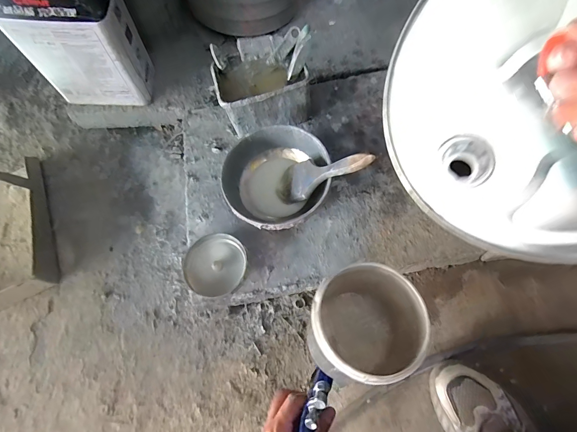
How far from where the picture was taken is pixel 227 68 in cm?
55.4

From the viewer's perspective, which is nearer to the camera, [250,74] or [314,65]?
[250,74]

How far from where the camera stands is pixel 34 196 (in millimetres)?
616

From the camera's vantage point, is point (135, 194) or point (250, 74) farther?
point (135, 194)

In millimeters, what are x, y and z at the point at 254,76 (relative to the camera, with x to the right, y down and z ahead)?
(-56, -233, 547)

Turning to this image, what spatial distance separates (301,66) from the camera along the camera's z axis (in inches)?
20.89

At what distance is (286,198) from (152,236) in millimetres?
287

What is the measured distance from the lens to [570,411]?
0.47m

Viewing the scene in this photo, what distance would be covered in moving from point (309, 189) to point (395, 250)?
0.17m

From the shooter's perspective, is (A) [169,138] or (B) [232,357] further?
(A) [169,138]

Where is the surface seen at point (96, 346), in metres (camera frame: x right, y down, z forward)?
(-0.331, 0.227, 0.581)

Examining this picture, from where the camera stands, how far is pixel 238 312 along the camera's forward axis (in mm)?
587

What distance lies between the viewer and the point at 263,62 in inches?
21.84

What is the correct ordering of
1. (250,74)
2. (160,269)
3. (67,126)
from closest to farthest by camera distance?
1. (250,74)
2. (160,269)
3. (67,126)

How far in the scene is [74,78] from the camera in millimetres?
587

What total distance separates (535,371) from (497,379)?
57 millimetres

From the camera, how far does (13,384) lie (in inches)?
22.38

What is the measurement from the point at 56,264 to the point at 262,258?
0.39 m

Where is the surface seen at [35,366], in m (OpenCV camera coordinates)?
(-0.428, 0.256, 0.574)

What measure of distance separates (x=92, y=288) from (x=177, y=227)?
0.18 metres

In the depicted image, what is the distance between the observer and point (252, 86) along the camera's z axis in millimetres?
545

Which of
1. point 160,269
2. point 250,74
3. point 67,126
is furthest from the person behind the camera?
point 67,126

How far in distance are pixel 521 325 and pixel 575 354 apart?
0.255 feet
